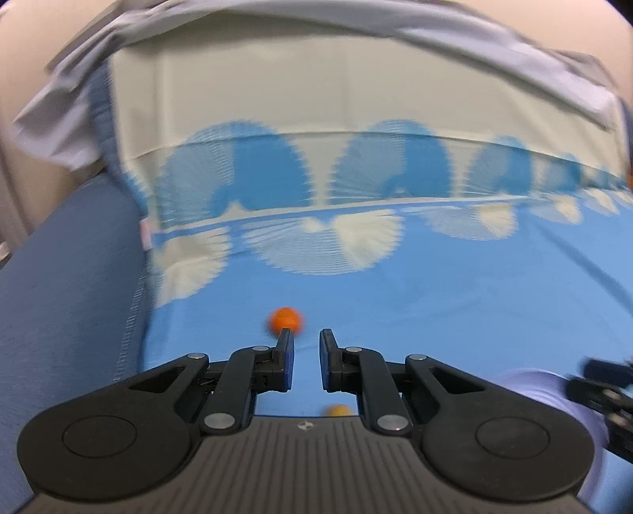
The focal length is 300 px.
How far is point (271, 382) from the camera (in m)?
0.104
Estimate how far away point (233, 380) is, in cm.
8.1
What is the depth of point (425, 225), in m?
0.505
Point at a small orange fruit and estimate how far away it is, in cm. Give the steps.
Location: (286, 319)
Edges: (267, 323), (303, 320)
Span in the image = sqrt((303 - 267)**2 + (323 - 320)**2) = 36 px
Physical span ~ 4.3 cm
Distance from the camera = focal length * physical span / span in the image = 300 * 4.3 / 36 = 35.8 cm
